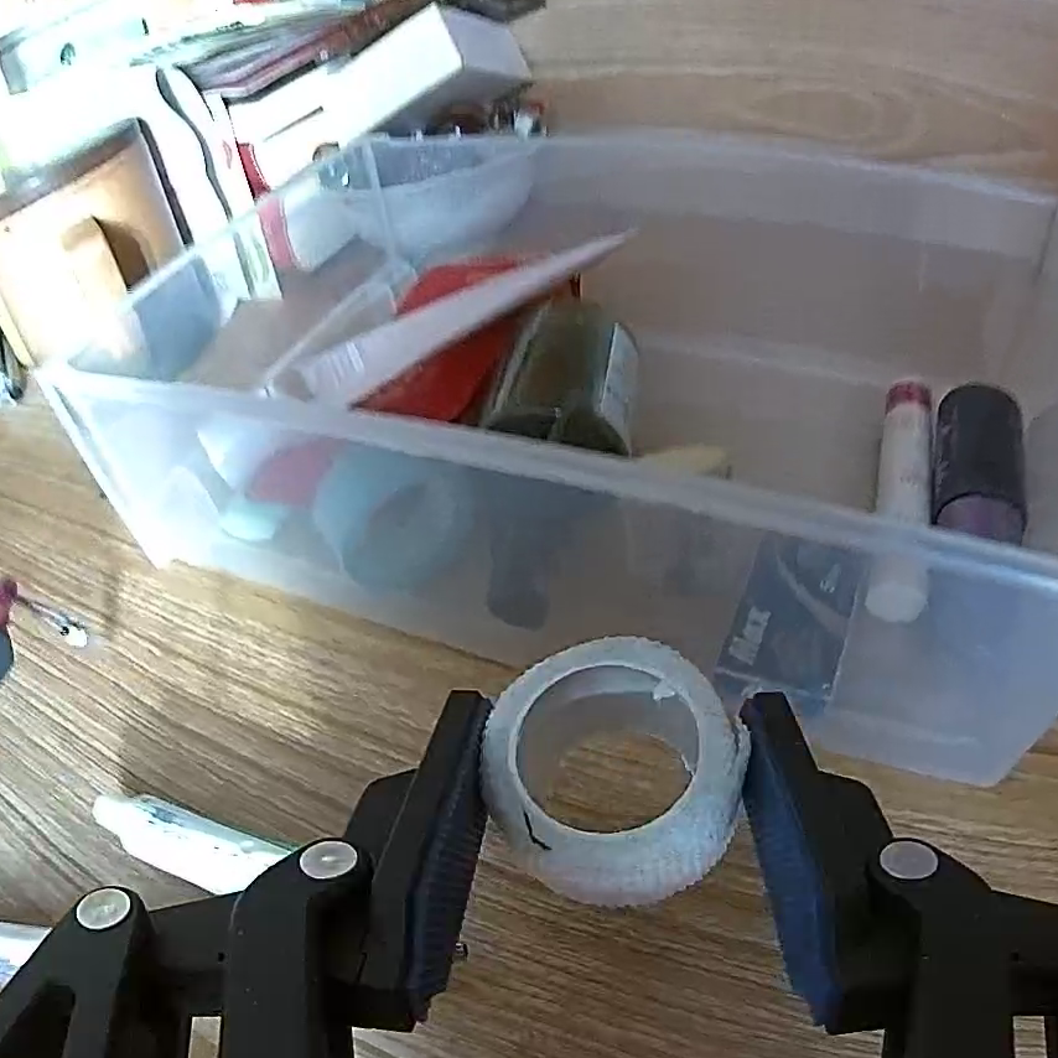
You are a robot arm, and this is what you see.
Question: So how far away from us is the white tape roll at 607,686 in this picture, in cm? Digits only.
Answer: 11.5

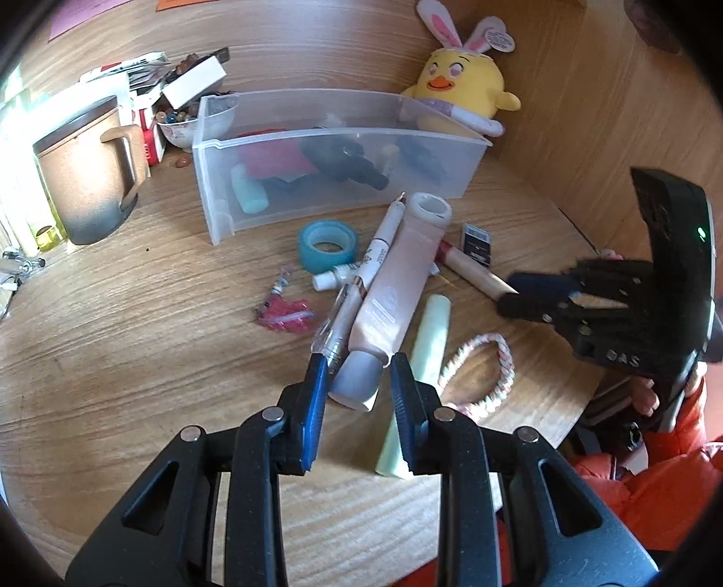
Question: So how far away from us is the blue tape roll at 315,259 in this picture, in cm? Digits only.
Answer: 16.9

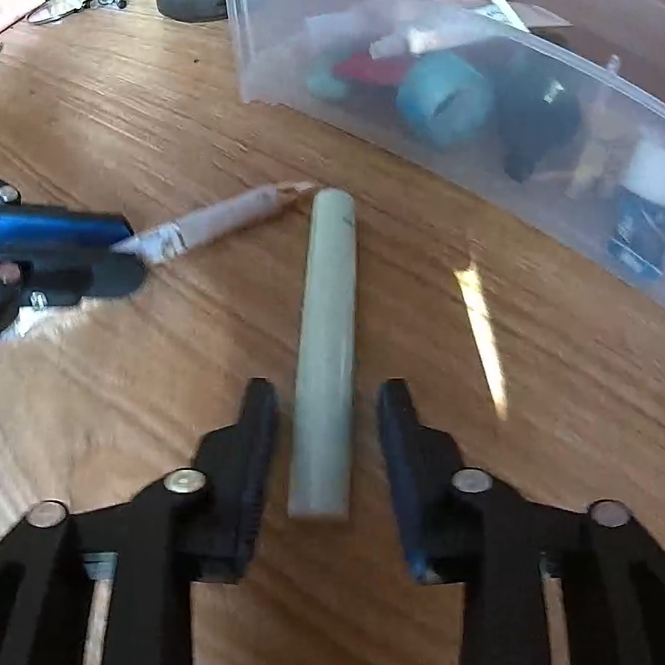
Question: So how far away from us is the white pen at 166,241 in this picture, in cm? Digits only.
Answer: 15.3

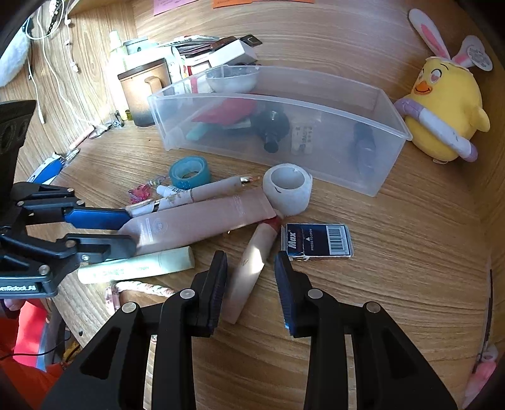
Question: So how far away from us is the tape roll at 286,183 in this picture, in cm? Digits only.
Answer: 15.8

